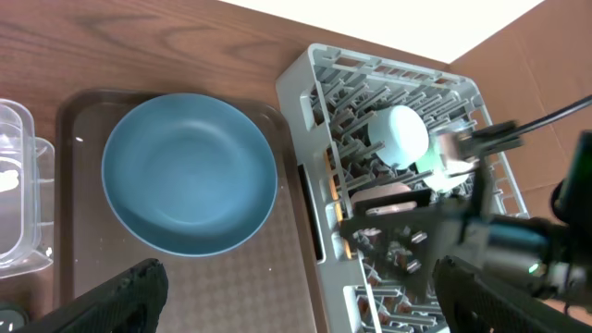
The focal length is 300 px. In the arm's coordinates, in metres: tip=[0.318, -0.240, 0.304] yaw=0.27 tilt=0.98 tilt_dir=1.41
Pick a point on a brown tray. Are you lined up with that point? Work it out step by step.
Brown tray: pixel (247, 289)
Where the gripper would land if it went straight down: (153, 286)
Offset right in the image ≈ 0.113 m
Offset up in the image ≈ -0.002 m
Image right, in the arm's axes = (cos(yaw), sin(yaw)) = (cos(0.27), sin(0.27)) = (0.964, 0.267)
Image up, in the arm's axes = (-sin(yaw), cos(yaw)) = (-0.267, 0.964)
Move = offset right × image right + offset up × image up = 0.113 × (0.964, 0.267) + (-0.002) × (-0.267, 0.964) = (0.109, 0.028) m
New position = tip + move = (0.318, -0.240) + (0.109, 0.028) = (0.427, -0.212) m
Distance to move = √(0.109² + 0.028²) = 0.113 m
Lined up (within 0.02 m)? 0.113 ≥ 0.02, so no
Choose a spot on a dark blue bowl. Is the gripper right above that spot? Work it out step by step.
Dark blue bowl: pixel (188, 170)
Where the gripper would land if it went straight down: (153, 286)
Offset right in the image ≈ 0.018 m
Offset up in the image ≈ 0.142 m
Image right, in the arm's axes = (cos(yaw), sin(yaw)) = (cos(0.27), sin(0.27)) = (0.964, 0.267)
Image up, in the arm's axes = (-sin(yaw), cos(yaw)) = (-0.267, 0.964)
Move = offset right × image right + offset up × image up = 0.018 × (0.964, 0.267) + 0.142 × (-0.267, 0.964) = (-0.021, 0.142) m
New position = tip + move = (0.318, -0.240) + (-0.021, 0.142) = (0.297, -0.098) m
Distance to move = √((-0.021)² + 0.142²) = 0.144 m
Lined up (within 0.02 m)? 0.144 ≥ 0.02, so no
